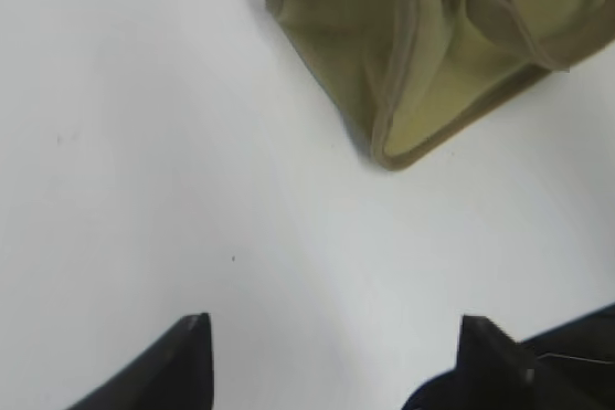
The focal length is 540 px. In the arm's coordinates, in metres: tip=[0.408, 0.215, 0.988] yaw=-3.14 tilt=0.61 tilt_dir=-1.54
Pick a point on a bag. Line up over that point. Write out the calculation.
Bag: pixel (433, 51)
Spot straight below the gripper: (332, 347)
Offset right in the picture ≈ 0.047 m
Offset up in the picture ≈ 0.139 m
Picture right, in the arm's axes = (cos(yaw), sin(yaw)) = (cos(-3.14), sin(-3.14)) = (-1.000, -0.002)
Picture up, in the arm's axes = (-sin(yaw), cos(yaw)) = (0.002, -1.000)
Move = offset right * picture right + offset up * picture up = 0.047 * (-1.000, -0.002) + 0.139 * (0.002, -1.000) = (-0.047, -0.139) m
Target = tip + move = (0.408, 0.215) + (-0.047, -0.139) = (0.361, 0.076) m
Length of the move = sqrt((-0.047)^2 + (-0.139)^2) = 0.147 m
Lined up before the move (within 0.02 m)? 0.147 >= 0.02, so no
